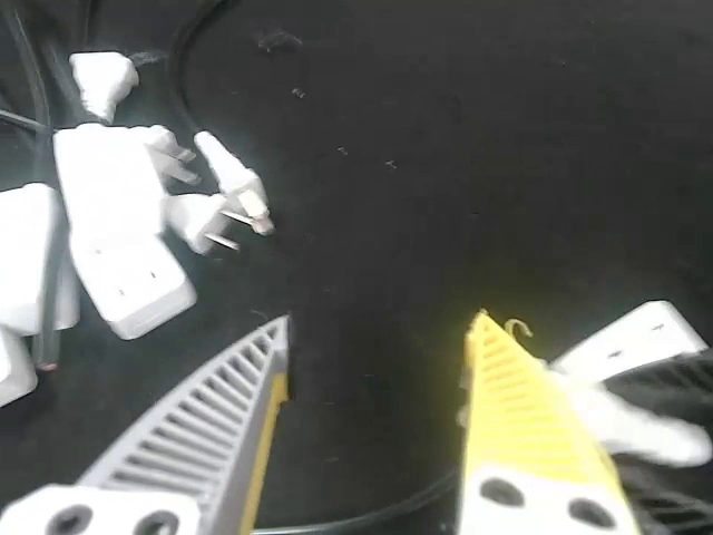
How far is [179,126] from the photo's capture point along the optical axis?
243 millimetres

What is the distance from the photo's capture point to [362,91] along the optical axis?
0.26 m

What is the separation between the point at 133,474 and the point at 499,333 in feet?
0.27

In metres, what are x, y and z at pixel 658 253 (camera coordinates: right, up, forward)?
(0.144, 0.003, 0.232)

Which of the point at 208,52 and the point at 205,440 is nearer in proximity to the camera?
the point at 205,440

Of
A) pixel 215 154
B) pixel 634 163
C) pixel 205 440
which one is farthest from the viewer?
pixel 634 163

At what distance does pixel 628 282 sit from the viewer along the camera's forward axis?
0.734 feet

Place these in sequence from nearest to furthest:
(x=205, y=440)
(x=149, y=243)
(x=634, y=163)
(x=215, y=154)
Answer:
(x=205, y=440) < (x=149, y=243) < (x=215, y=154) < (x=634, y=163)

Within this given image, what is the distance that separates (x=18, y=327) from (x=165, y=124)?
11.3 cm

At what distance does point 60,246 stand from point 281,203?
0.291 ft

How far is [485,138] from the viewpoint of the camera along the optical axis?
0.26 metres

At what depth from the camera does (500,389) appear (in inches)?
4.01

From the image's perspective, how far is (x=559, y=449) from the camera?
8.5 centimetres

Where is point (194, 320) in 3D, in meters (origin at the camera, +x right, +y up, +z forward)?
(-0.059, -0.024, 0.199)

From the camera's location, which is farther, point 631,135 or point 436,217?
point 631,135

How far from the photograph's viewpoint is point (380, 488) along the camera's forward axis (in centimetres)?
17.8

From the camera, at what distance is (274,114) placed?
252mm

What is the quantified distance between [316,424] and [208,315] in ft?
0.20

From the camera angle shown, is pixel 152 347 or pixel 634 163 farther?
pixel 634 163

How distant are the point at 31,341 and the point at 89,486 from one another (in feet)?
0.46

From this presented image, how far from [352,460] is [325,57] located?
0.20 meters

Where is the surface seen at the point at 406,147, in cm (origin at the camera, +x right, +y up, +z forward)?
(3.1, 5.5, 24.9)

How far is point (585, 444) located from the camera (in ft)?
0.28
